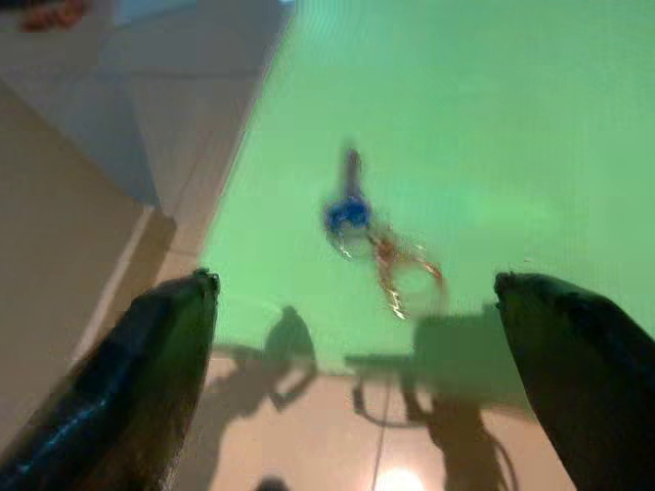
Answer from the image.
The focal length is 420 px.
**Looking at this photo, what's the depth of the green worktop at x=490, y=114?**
0.174 meters.

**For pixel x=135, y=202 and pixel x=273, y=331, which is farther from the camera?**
Pixel x=135, y=202.

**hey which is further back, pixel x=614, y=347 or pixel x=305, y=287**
Pixel x=305, y=287.

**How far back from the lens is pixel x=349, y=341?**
0.153 meters.

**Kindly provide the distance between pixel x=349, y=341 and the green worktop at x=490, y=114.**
0.112 meters.

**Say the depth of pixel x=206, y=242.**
0.186 meters.

